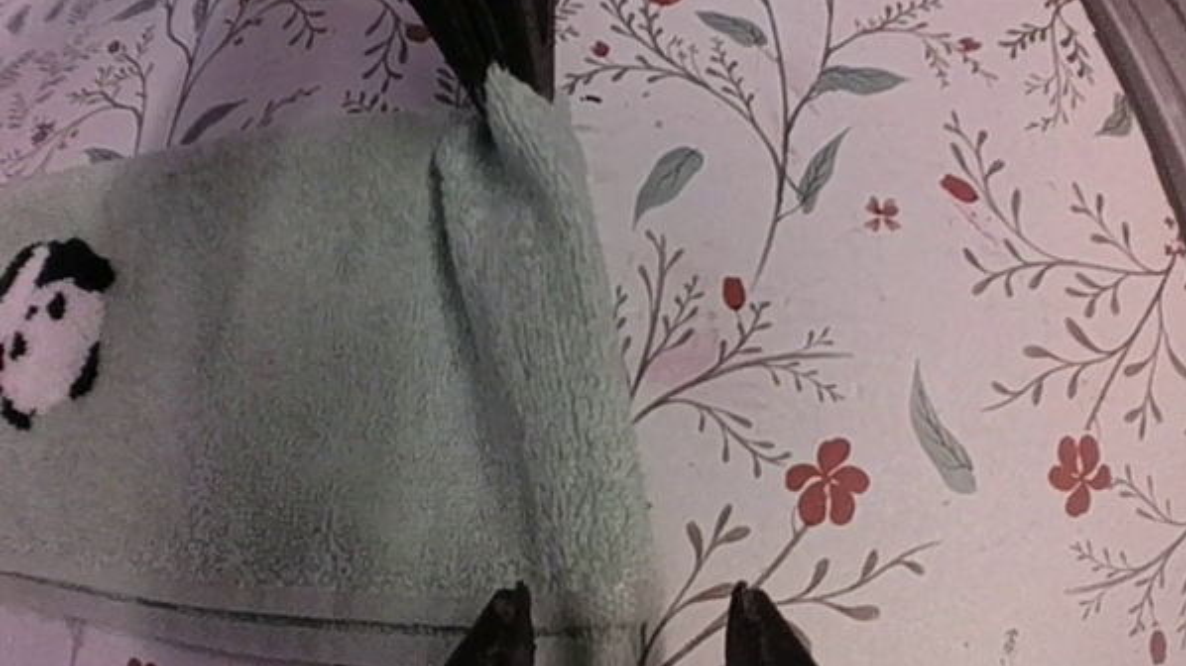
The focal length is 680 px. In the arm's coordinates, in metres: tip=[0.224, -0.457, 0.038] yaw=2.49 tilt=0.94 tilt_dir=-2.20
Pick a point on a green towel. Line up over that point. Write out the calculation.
Green towel: pixel (314, 405)
Going straight down, the gripper lands at: (634, 615)
Offset right in the picture ≈ -0.071 m
Offset up in the picture ≈ 0.040 m
Picture right, in the arm's axes = (cos(yaw), sin(yaw)) = (cos(2.49), sin(2.49)) = (-0.795, 0.606)
Picture up, in the arm's axes = (-sin(yaw), cos(yaw)) = (-0.606, -0.795)
Move = offset right × picture right + offset up × picture up = -0.071 × (-0.795, 0.606) + 0.040 × (-0.606, -0.795) = (0.032, -0.075) m
New position = tip + move = (0.224, -0.457) + (0.032, -0.075) = (0.256, -0.532) m
Distance to move = √(0.032² + (-0.075)²) = 0.082 m
Already lined up (within 0.02 m)? 0.082 ≥ 0.02, so no
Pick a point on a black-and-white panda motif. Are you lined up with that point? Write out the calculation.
Black-and-white panda motif: pixel (54, 284)
Going straight down, the gripper lands at: (634, 615)
Offset right in the picture ≈ -0.164 m
Offset up in the picture ≈ 0.067 m
Picture right, in the arm's axes = (cos(yaw), sin(yaw)) = (cos(2.49), sin(2.49)) = (-0.795, 0.606)
Picture up, in the arm's axes = (-sin(yaw), cos(yaw)) = (-0.606, -0.795)
Move = offset right × picture right + offset up × picture up = -0.164 × (-0.795, 0.606) + 0.067 × (-0.606, -0.795) = (0.090, -0.153) m
New position = tip + move = (0.224, -0.457) + (0.090, -0.153) = (0.314, -0.610) m
Distance to move = √(0.090² + (-0.153)²) = 0.178 m
Lined up (within 0.02 m)? 0.178 ≥ 0.02, so no
